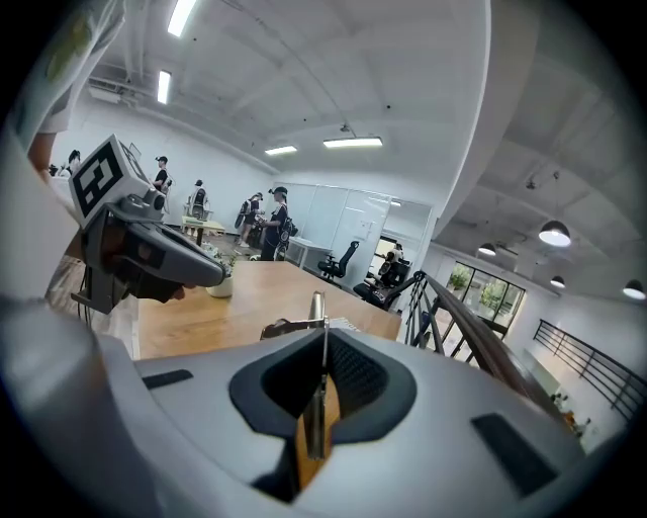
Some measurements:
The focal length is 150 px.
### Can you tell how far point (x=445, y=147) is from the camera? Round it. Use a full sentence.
In this image, the depth of point (x=445, y=147) is roughly 7 ft.

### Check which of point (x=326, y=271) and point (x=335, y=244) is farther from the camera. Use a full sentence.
In this photo, of point (x=326, y=271) and point (x=335, y=244), the more distant one is point (x=335, y=244).

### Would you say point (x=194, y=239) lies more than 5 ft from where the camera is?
Yes

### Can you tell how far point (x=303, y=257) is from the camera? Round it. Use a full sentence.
From the viewpoint of this photo, point (x=303, y=257) is 10 ft away.

